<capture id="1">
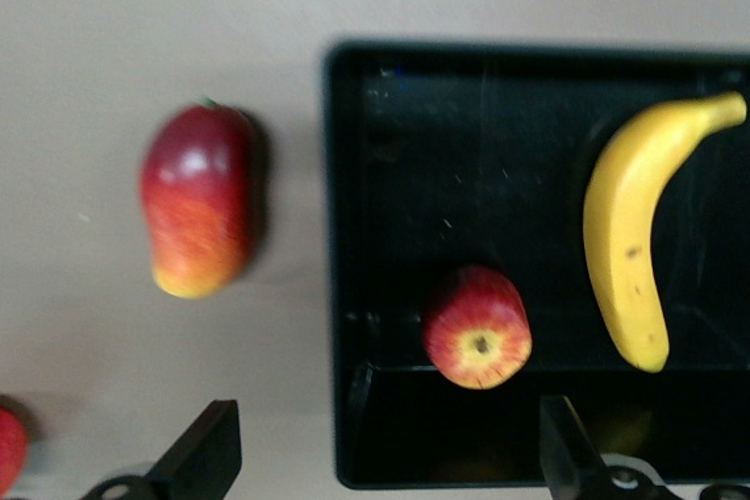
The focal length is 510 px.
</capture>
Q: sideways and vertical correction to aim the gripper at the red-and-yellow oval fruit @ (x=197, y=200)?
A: 11.2 cm left and 6.1 cm up.
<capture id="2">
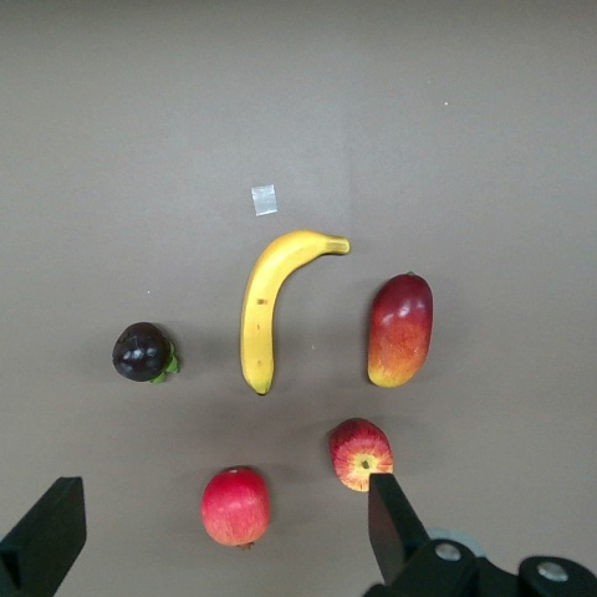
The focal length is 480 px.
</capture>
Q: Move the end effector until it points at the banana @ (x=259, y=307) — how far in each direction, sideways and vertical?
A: 0.9 cm right and 2.9 cm up.
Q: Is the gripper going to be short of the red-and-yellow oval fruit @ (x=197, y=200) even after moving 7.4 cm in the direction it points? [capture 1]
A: Yes.
